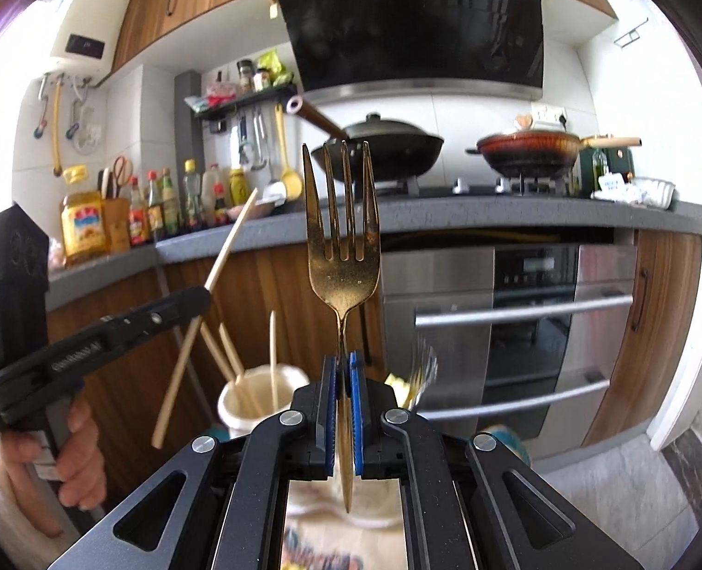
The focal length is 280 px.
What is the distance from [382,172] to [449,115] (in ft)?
1.601

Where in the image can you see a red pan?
[529,146]

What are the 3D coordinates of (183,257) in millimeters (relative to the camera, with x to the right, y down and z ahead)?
(-326, -57, 486)

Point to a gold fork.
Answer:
(344, 280)

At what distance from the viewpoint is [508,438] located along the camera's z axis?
302 mm

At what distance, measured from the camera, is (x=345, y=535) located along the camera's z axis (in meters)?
0.201

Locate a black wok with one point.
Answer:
(381, 149)

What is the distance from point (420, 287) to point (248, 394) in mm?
330

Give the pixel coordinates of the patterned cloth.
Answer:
[326,555]

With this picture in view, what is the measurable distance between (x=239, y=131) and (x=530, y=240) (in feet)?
3.297

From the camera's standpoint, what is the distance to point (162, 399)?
0.484 m

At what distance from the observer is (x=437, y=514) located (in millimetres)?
42

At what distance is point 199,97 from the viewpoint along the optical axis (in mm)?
888

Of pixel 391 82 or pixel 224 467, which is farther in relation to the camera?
pixel 391 82

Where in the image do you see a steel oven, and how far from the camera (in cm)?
(529,319), 41.7 cm

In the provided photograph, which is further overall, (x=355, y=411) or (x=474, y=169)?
(x=474, y=169)

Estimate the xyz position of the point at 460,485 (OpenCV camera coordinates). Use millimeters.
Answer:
(31, 56, 60)

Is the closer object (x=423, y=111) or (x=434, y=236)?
(x=434, y=236)

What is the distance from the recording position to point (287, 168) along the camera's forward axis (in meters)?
0.956

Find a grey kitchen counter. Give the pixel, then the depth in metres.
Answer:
[483,213], 0.396 metres

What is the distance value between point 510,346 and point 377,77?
90.2 cm

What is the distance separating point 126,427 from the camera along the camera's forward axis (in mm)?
364

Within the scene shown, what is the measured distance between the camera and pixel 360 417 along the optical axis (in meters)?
0.079
